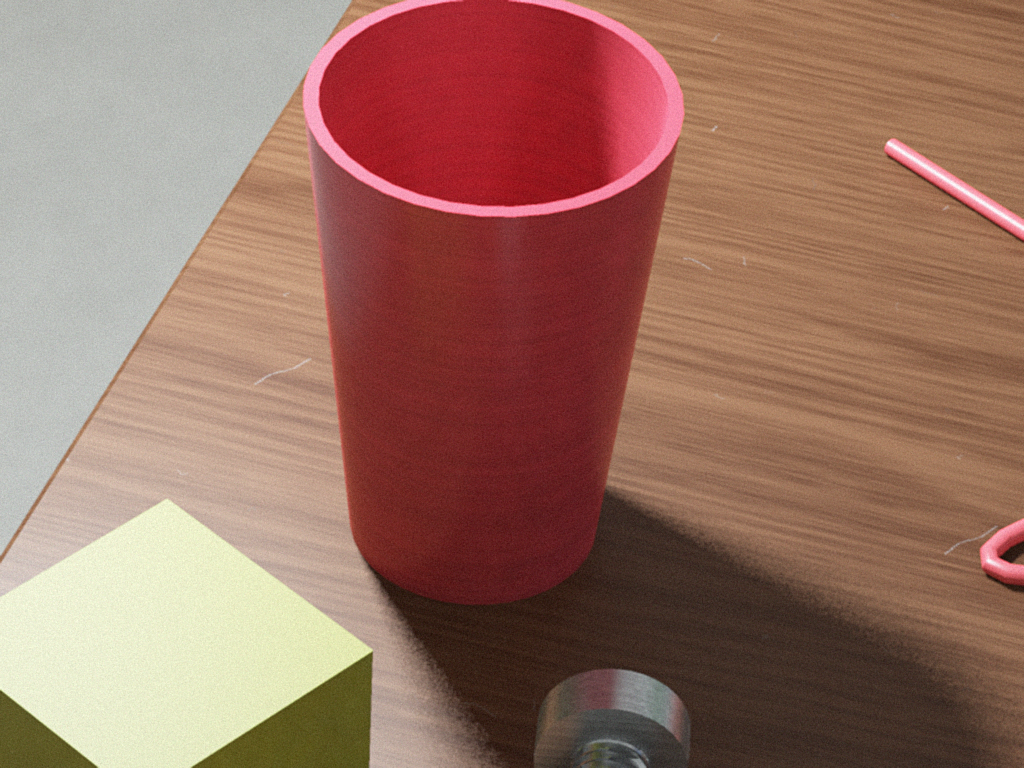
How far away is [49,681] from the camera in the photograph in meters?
0.824

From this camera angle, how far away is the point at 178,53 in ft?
7.469

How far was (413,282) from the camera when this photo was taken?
34.16 inches

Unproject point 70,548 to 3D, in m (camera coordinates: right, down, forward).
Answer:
(-0.093, 0.035, 0.939)

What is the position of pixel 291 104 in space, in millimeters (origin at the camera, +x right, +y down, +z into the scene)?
(-53, -67, 1063)

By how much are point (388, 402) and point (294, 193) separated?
15.1cm

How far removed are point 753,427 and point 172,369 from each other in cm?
12.9

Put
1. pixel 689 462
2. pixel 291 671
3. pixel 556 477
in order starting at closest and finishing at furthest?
pixel 291 671, pixel 556 477, pixel 689 462

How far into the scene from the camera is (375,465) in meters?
0.913

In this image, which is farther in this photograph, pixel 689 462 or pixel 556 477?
pixel 689 462

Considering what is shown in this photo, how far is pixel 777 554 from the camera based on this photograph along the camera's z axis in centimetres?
94.7

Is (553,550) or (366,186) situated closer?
(366,186)

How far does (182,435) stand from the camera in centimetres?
96.8

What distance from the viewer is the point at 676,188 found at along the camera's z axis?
104.4 centimetres

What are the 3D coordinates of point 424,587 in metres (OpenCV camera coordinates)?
(-0.018, 0.043, 0.930)

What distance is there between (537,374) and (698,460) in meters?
0.094

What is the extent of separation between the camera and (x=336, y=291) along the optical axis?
0.890m

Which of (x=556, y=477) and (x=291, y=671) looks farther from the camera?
(x=556, y=477)

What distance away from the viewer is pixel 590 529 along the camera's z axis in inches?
36.85

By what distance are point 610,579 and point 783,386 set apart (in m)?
0.077

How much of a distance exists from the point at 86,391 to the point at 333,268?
1192 mm

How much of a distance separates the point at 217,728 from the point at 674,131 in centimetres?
15.3

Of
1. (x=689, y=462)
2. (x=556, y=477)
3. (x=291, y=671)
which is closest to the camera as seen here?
(x=291, y=671)
